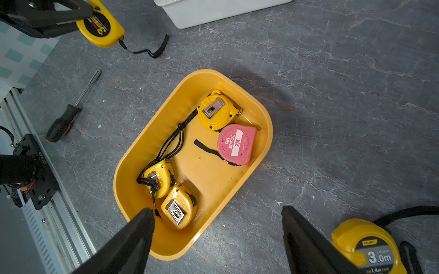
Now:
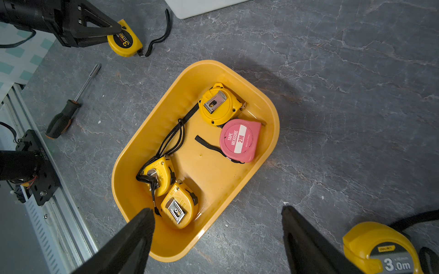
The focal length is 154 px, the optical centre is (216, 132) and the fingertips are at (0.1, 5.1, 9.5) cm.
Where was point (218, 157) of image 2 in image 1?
[216, 160]
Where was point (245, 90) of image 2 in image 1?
[241, 97]
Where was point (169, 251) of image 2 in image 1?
[168, 250]
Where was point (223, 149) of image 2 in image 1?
[221, 153]
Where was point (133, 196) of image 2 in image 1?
[133, 198]
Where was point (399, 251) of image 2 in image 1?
[380, 244]
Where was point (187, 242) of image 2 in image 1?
[187, 242]
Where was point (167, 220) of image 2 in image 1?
[167, 221]
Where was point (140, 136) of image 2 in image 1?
[141, 141]
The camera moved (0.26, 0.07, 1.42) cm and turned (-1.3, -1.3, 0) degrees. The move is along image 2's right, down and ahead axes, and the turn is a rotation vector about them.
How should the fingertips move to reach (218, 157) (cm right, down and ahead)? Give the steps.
In image 1: (216, 160)
Lens distortion: small
Without the rotation = (216, 160) rotated by (1.3, 1.3, 0) degrees = (219, 156)
Shift in x = 219 - 218 = 1 px, too small to triangulate
Depth ≈ 25.6 cm
Right of the camera ≈ 0.4 cm
Down from the camera ≈ 3.9 cm
Offset = (right, down, depth) - fingertips = (0.4, 3.9, 25.6) - (0.1, 5.1, 9.5) = (0.3, -1.2, 16.1) cm
Would the fingertips close on that exact spot? no
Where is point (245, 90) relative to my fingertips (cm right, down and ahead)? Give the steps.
In image 1: (241, 97)
Lens distortion: small
Without the rotation = (241, 97) rotated by (1.3, 1.3, 0) degrees = (245, 93)
Shift in y = 93 - 90 = 3 px, too small to triangulate
Depth ≈ 21.0 cm
Right of the camera ≈ 4.0 cm
Down from the camera ≈ -5.4 cm
Offset = (right, down, depth) - fingertips = (4.0, -5.4, 21.0) - (0.1, 5.1, 9.5) = (3.9, -10.5, 11.5) cm
Would the fingertips close on that exact spot? no
